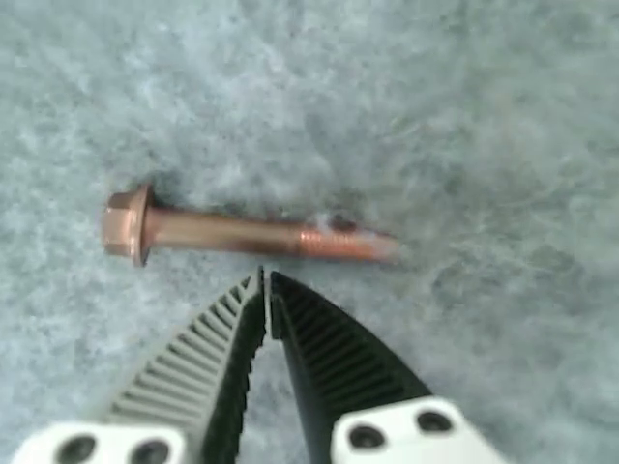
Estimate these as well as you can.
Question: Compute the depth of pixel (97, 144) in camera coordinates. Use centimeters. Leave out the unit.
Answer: 11.4

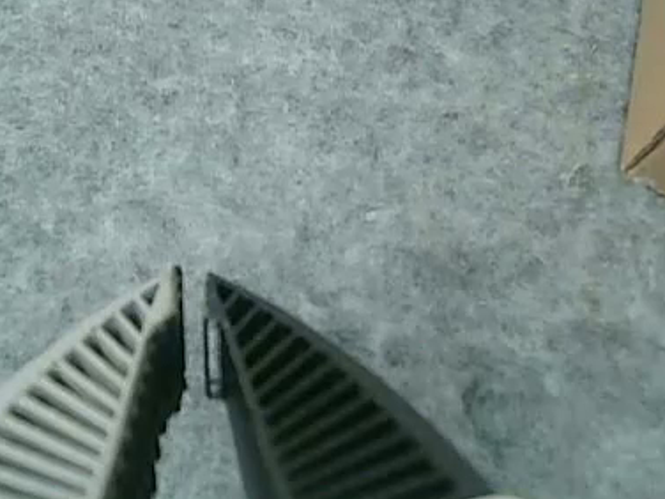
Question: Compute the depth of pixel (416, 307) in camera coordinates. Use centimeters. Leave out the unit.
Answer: 18.5

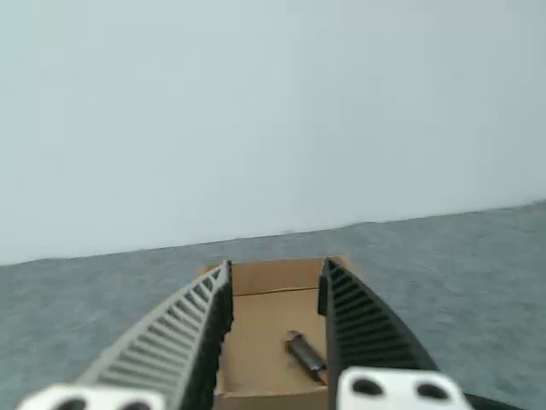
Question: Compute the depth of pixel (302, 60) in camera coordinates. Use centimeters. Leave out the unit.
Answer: 43.3

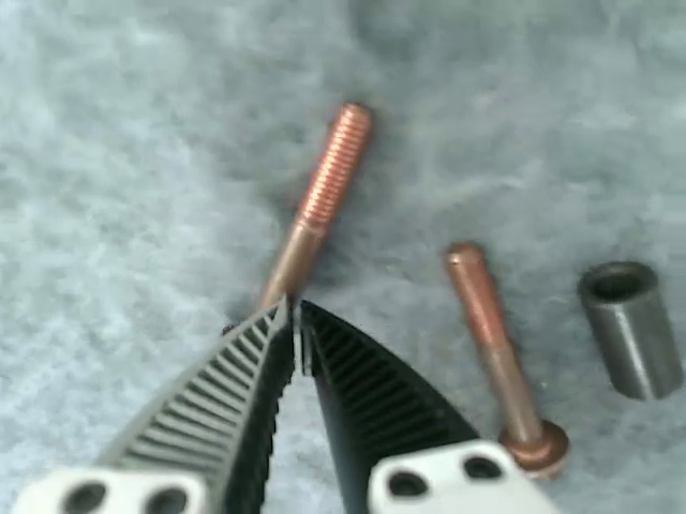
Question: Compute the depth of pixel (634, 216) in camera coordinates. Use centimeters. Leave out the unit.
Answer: 12.4

